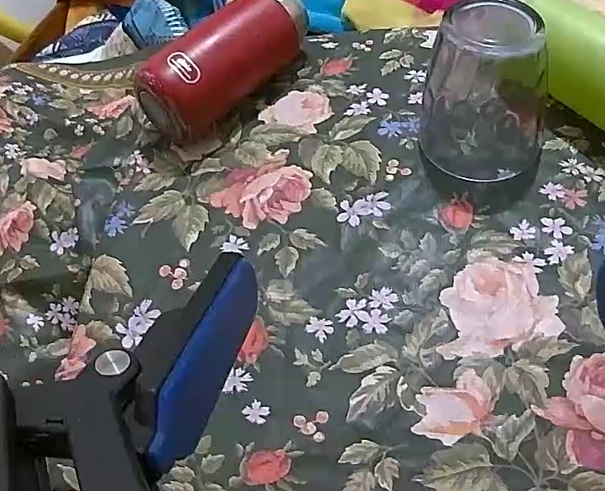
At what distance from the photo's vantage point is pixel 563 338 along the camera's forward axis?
0.210 metres

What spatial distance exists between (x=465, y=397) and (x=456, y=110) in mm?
140

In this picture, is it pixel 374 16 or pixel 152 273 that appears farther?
pixel 374 16

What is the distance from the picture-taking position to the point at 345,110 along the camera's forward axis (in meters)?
0.318

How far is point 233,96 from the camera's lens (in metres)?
0.313

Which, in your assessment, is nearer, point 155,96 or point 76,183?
point 155,96

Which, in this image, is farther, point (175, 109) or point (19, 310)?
point (19, 310)

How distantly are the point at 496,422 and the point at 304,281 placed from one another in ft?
0.372

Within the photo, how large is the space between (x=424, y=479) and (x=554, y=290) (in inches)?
4.33

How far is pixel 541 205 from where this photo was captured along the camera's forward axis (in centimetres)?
25.2

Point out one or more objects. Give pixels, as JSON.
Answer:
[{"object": "upside-down glass", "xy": [481, 100]}]

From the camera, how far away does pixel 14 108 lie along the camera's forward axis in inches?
19.16

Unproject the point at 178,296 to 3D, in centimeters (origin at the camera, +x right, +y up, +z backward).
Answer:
(-6.6, -2.9, -26.3)

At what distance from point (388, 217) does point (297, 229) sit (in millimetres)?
49

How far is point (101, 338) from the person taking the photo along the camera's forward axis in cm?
25.7

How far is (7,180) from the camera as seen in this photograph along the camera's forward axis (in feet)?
1.277

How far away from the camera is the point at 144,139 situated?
335 millimetres

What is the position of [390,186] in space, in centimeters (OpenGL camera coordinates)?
(4.9, 3.2, -27.7)
